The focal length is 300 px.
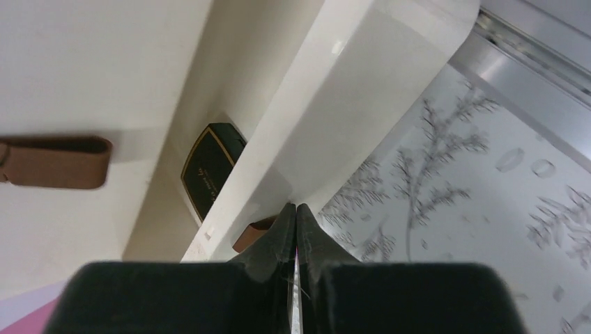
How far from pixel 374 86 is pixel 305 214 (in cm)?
5.7

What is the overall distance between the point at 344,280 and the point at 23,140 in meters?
0.13

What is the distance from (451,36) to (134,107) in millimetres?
135

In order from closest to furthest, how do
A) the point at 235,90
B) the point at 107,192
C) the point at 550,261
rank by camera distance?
1. the point at 550,261
2. the point at 107,192
3. the point at 235,90

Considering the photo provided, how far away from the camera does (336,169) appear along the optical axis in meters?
0.15

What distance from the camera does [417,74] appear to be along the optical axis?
12.9 cm

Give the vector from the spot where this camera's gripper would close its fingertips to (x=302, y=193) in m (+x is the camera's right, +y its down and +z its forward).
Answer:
(0.003, -0.007, 0.000)

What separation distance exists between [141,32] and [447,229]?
153 mm

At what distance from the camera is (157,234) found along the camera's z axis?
9.56 inches

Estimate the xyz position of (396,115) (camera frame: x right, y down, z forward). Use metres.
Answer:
(0.048, -0.027, 0.146)

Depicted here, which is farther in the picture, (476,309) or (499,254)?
(499,254)

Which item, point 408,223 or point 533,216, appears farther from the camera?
point 408,223

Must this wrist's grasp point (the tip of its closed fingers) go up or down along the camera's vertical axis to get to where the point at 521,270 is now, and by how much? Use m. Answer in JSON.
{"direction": "down", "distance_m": 0.024}

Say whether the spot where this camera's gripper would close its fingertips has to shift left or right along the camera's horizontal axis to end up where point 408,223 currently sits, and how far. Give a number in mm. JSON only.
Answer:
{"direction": "right", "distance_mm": 58}

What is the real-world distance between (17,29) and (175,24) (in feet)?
0.15

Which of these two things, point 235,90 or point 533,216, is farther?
point 235,90

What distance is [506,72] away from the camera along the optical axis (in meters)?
0.13

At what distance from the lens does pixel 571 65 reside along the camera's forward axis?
0.11 meters

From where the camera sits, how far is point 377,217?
167 mm

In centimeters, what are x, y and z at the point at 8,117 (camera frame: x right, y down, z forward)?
(-9.6, -1.8, 9.9)

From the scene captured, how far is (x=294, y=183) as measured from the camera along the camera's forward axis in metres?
0.14

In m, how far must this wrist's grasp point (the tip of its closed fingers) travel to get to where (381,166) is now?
0.05

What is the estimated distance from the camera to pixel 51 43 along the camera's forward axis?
91 mm

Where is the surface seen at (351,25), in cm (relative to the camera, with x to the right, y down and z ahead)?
(1.6, -4.4, 9.1)

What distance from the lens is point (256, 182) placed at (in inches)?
4.93

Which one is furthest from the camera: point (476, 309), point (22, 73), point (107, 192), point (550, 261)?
point (107, 192)

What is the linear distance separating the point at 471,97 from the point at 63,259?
23.3cm
